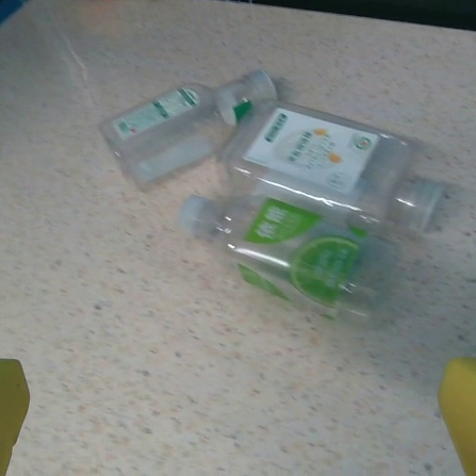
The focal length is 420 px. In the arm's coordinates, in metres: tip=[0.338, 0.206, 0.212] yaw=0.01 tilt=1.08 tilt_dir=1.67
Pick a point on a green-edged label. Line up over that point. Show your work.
Green-edged label: at (250, 276)
Where the gripper would land: (287, 465)
Offset right in the image ≈ -0.013 m
Offset up in the image ≈ 0.112 m
Image right, in the arm's axes = (cos(yaw), sin(yaw)) = (cos(0.01), sin(0.01)) = (1.000, 0.010)
Image up, in the arm's axes = (-sin(yaw), cos(yaw)) = (-0.010, 1.000)
Move = offset right × image right + offset up × image up = -0.013 × (1.000, 0.010) + 0.112 × (-0.010, 1.000) = (-0.014, 0.112) m
Target = tip + move = (0.338, 0.206) + (-0.014, 0.112) = (0.324, 0.318) m
Length of the move = √((-0.014)² + 0.112²) = 0.113 m
Lined up already (within 0.02 m)? 0.113 ≥ 0.02, so no
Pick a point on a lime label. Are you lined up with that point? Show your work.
Lime label: at (322, 263)
Where the gripper would land: (287, 465)
Offset right in the image ≈ 0.034 m
Offset up in the image ≈ 0.104 m
Image right, in the arm's axes = (cos(yaw), sin(yaw)) = (cos(0.01), sin(0.01)) = (1.000, 0.010)
Image up, in the arm's axes = (-sin(yaw), cos(yaw)) = (-0.010, 1.000)
Move = offset right × image right + offset up × image up = 0.034 × (1.000, 0.010) + 0.104 × (-0.010, 1.000) = (0.033, 0.104) m
Target = tip + move = (0.338, 0.206) + (0.033, 0.104) = (0.371, 0.310) m
Length of the move = √(0.033² + 0.104²) = 0.109 m
Lined up (within 0.02 m)? 0.109 ≥ 0.02, so no
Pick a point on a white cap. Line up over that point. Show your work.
White cap: at (192, 217)
Where the gripper would land: (287, 465)
Offset right in the image ≈ -0.054 m
Offset up in the image ≈ 0.162 m
Image right, in the arm's axes = (cos(yaw), sin(yaw)) = (cos(0.01), sin(0.01)) = (1.000, 0.010)
Image up, in the arm's axes = (-sin(yaw), cos(yaw)) = (-0.010, 1.000)
Move = offset right × image right + offset up × image up = -0.054 × (1.000, 0.010) + 0.162 × (-0.010, 1.000) = (-0.056, 0.161) m
Target = tip + move = (0.338, 0.206) + (-0.056, 0.161) = (0.282, 0.367) m
Length of the move = √((-0.056)² + 0.161²) = 0.170 m
Lined up already (within 0.02 m)? 0.170 ≥ 0.02, so no
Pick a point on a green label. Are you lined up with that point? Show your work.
Green label: at (281, 220)
Where the gripper would land: (287, 465)
Offset right in the image ≈ 0.012 m
Offset up in the image ≈ 0.140 m
Image right, in the arm's axes = (cos(yaw), sin(yaw)) = (cos(0.01), sin(0.01)) = (1.000, 0.010)
Image up, in the arm's axes = (-sin(yaw), cos(yaw)) = (-0.010, 1.000)
Move = offset right × image right + offset up × image up = 0.012 × (1.000, 0.010) + 0.140 × (-0.010, 1.000) = (0.011, 0.140) m
Target = tip + move = (0.338, 0.206) + (0.011, 0.140) = (0.349, 0.346) m
Length of the move = √(0.011² + 0.140²) = 0.140 m
Lined up (within 0.02 m)? 0.140 ≥ 0.02, so no
